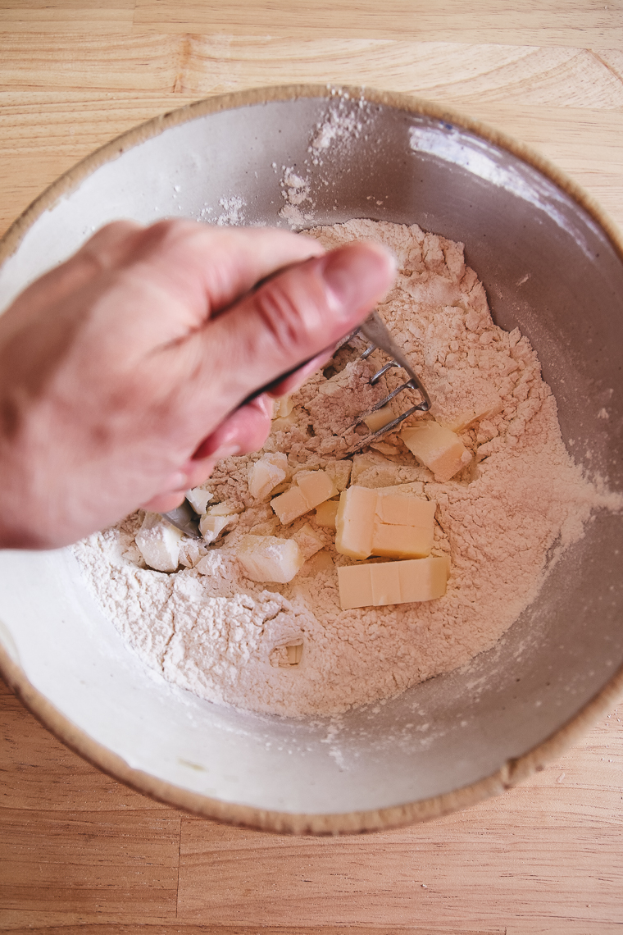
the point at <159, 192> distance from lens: 11.3 in
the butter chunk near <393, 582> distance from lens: 11.1 in
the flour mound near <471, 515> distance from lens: 11.4 in
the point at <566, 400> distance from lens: 11.7 in
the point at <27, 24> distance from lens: 13.7 in
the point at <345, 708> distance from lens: 11.0 in
